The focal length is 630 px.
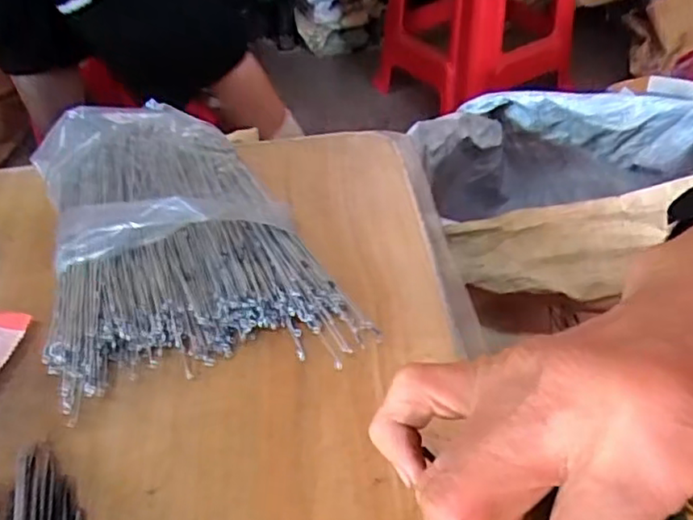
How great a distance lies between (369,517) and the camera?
26.5 centimetres

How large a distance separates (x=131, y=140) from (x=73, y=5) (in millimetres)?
517

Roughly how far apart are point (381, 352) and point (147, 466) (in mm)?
126

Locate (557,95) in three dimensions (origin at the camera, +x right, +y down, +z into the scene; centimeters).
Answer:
(22.1, -17.2, 66.1)

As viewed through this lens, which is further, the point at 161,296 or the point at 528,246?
the point at 528,246

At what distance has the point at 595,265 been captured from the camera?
461 mm

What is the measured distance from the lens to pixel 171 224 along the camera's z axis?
35.4cm

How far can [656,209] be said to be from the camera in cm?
46.6

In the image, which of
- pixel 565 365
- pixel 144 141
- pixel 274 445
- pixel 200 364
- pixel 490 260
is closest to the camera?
pixel 565 365

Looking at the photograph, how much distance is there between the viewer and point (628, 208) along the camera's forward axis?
1.549 feet

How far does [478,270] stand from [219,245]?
8.17 inches

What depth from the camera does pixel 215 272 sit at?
0.35 meters

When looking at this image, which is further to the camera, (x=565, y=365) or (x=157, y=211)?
(x=157, y=211)

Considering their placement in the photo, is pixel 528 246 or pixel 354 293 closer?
pixel 354 293

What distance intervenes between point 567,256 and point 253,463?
28.8 cm

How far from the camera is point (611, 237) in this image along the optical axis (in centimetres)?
46.2

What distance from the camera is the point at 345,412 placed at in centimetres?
30.5

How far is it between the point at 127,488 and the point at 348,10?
1.95 meters

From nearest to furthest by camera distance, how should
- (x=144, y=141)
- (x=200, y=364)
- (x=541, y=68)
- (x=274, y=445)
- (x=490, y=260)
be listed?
(x=274, y=445)
(x=200, y=364)
(x=144, y=141)
(x=490, y=260)
(x=541, y=68)

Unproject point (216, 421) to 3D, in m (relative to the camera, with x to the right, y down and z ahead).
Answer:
(-0.062, 0.078, 0.301)

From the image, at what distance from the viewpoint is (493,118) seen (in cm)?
74.0

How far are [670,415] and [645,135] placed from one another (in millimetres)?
568

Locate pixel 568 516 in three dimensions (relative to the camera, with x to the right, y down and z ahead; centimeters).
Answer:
(5.5, 6.3, 15.5)
